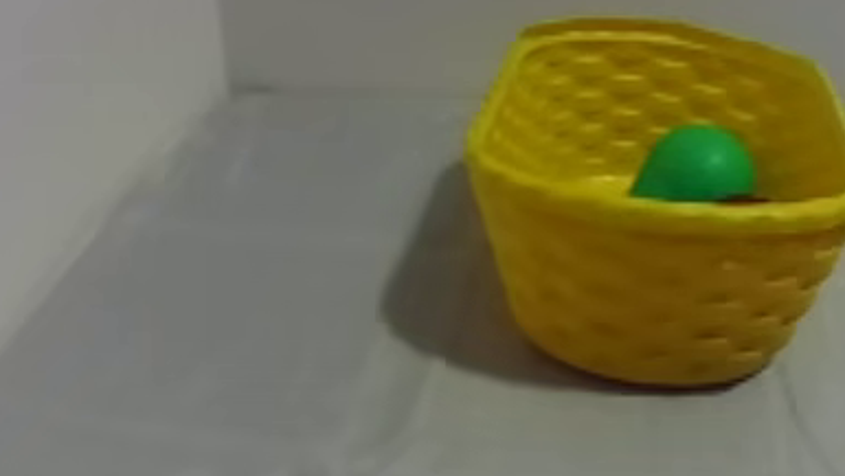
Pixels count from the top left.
Query: Would the basket at (661, 288) turn out too wide for fingers spreading to 300 millimeters?
Result: No.
Query: Identify the direction, left or right, in which the basket at (661, 288) must move to be horizontally centred in the picture.
Result: left
